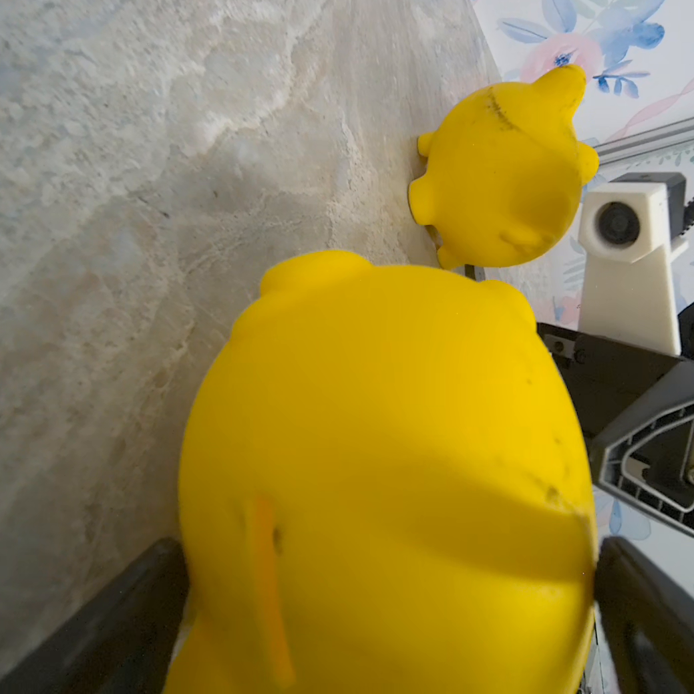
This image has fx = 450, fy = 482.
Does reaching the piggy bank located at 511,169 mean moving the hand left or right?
right
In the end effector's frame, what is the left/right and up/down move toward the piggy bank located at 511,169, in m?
0.067 to the right / 0.036 up
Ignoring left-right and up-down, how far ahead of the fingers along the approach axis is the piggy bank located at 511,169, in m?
0.194
